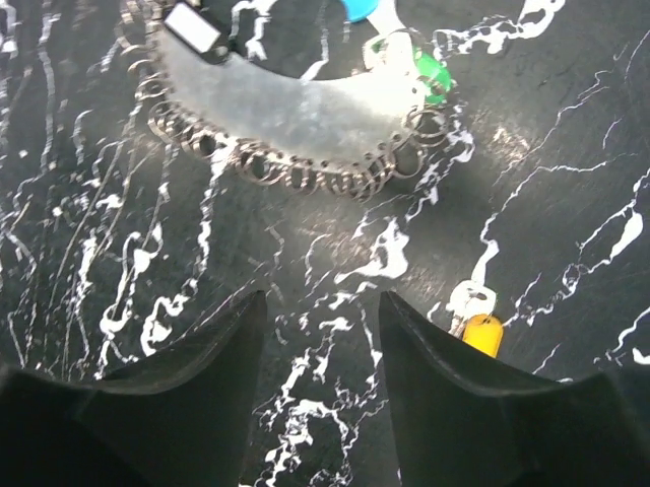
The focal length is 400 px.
Between the surface at (340, 134) and the surface at (159, 358), the one that lies farther from the camera is the surface at (340, 134).
From where the picture was taken, the surface at (618, 115) is about 7.8 inches away.
The range from the camera to the surface at (625, 222) is 8.4 inches.
The image puts the surface at (450, 113) at a depth of 8.6 inches.
Looking through the camera, the surface at (595, 118) is about 8.0 inches away.
The surface at (448, 246) appears at a camera distance of 9.5 inches.
distance from the surface at (448, 246) to the surface at (340, 134) is roughly 3.7 inches
